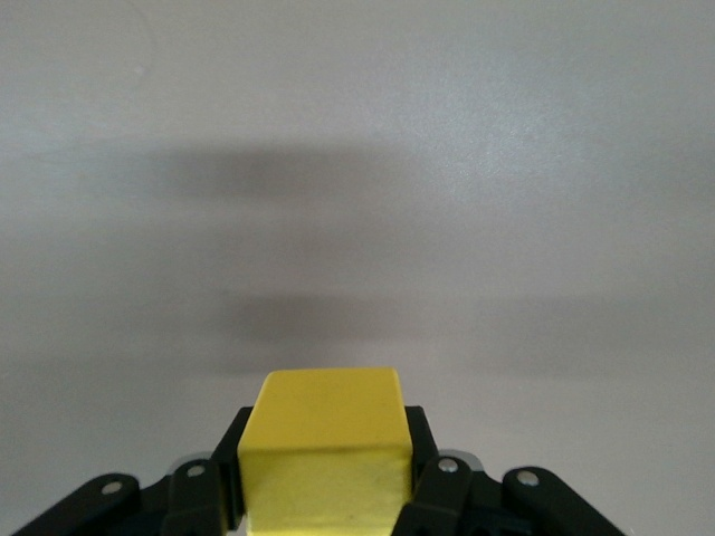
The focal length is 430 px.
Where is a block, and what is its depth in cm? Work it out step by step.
Location: (324, 447)
Endpoints: (238, 451), (412, 451)
Apparent span = 412 − 238 = 174 px
True span ≈ 4.8 cm
Distance from the camera = focal length × true span / apparent span = 430 × 4.8 / 174 = 11.9 cm
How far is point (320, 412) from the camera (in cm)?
13.4
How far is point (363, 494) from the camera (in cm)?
12.0
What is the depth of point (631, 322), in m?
0.277
